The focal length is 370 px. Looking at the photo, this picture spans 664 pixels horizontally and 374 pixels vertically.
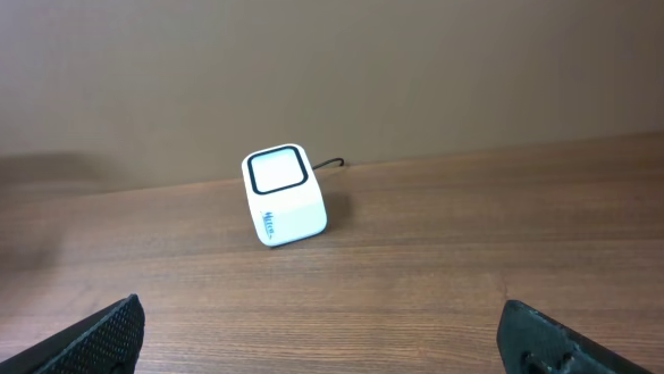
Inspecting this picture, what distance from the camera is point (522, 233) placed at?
0.401 meters

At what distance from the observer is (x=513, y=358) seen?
9.0cm

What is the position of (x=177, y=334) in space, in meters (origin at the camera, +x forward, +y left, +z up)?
(0.358, 0.152, -0.145)

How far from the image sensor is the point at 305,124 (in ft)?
2.007

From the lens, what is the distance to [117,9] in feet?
1.822

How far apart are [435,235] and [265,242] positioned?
0.676ft

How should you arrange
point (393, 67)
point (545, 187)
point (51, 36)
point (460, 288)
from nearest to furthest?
1. point (460, 288)
2. point (545, 187)
3. point (393, 67)
4. point (51, 36)

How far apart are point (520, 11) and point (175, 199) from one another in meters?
0.610

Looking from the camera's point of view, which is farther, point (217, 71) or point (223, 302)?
point (217, 71)

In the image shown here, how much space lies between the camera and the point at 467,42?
51.3 centimetres

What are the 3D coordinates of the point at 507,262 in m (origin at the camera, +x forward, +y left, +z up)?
(0.367, -0.173, -0.074)

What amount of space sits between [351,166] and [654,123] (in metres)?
0.444

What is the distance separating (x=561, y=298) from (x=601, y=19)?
0.378 metres

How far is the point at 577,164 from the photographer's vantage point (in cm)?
50.6

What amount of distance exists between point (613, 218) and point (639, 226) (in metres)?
0.022

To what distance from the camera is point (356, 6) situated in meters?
0.508

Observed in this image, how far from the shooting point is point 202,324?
0.365 metres

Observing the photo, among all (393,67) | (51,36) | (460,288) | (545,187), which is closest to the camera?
(460,288)

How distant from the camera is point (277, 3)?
20.49 inches

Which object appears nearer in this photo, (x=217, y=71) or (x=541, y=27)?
(x=541, y=27)

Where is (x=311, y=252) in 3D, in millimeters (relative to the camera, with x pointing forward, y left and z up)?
(441, 25, -78)

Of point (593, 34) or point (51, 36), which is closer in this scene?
point (593, 34)

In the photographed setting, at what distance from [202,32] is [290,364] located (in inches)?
19.22
